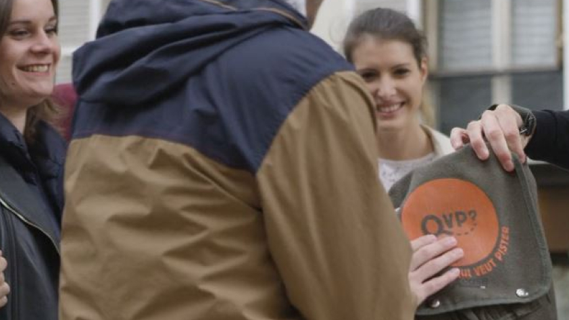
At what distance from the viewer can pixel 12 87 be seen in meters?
4.08

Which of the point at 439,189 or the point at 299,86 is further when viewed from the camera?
the point at 439,189

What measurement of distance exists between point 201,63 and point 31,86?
58.6 inches

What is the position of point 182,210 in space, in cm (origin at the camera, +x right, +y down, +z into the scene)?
(-16, 8, 263)

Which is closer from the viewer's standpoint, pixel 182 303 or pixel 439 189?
pixel 182 303

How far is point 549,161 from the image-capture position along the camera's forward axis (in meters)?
3.90

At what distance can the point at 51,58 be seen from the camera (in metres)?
4.17

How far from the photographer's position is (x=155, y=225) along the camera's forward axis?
8.72 ft

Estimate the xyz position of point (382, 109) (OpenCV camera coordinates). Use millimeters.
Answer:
(304, -157, 5104)

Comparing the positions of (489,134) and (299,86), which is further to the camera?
(489,134)

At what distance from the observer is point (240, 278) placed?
8.64 feet

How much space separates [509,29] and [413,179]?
1252 cm

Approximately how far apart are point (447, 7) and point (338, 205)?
13.4 meters

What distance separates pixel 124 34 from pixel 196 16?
0.13 metres

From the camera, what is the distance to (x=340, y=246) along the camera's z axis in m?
2.62

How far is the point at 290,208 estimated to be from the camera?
2597mm

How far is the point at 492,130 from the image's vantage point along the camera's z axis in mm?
3360

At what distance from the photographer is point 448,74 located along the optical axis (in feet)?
51.0

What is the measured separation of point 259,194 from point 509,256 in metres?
0.71

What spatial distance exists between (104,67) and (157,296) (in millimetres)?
415

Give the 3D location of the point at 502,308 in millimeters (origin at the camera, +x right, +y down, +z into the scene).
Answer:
(409, 280, 3067)
